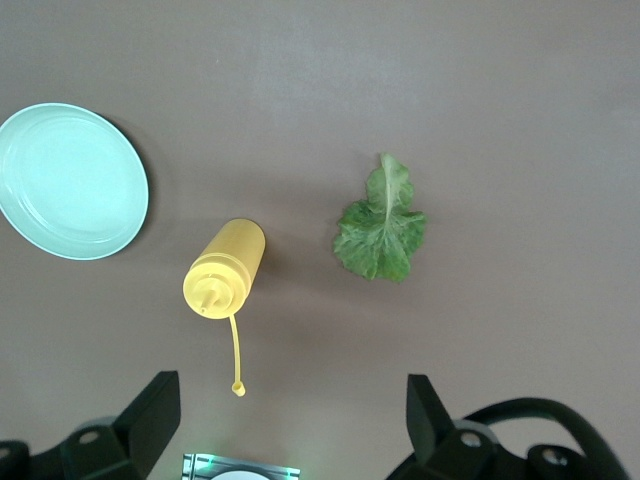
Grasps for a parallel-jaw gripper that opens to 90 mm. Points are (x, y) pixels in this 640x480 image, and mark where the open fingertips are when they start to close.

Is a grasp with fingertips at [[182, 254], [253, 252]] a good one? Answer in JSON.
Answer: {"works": false, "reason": "slips"}

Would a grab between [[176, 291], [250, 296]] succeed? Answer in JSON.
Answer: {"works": true}

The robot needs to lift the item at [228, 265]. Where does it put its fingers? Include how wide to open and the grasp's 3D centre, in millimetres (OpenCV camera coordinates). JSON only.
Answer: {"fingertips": [[167, 290], [258, 289]], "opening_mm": 88, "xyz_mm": [-106, 47, 372]}

